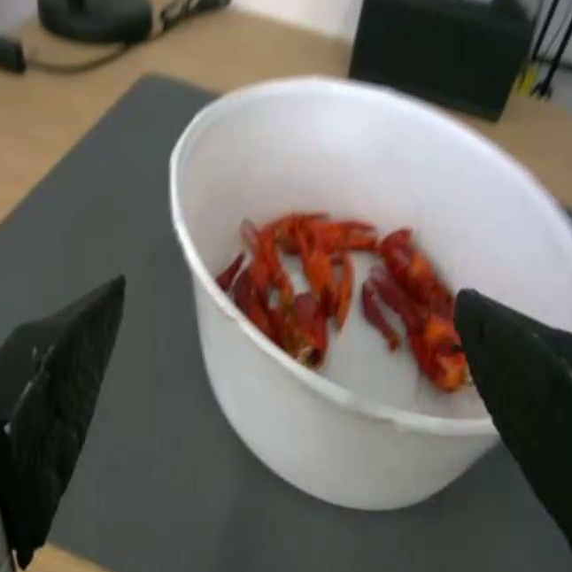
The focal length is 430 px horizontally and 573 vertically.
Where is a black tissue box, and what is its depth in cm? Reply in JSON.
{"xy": [439, 46], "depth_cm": 52.8}
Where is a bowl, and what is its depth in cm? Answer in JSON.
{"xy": [357, 431], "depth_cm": 18.1}
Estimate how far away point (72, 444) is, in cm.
9.9
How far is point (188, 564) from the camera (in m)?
0.221
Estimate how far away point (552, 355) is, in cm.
8.7
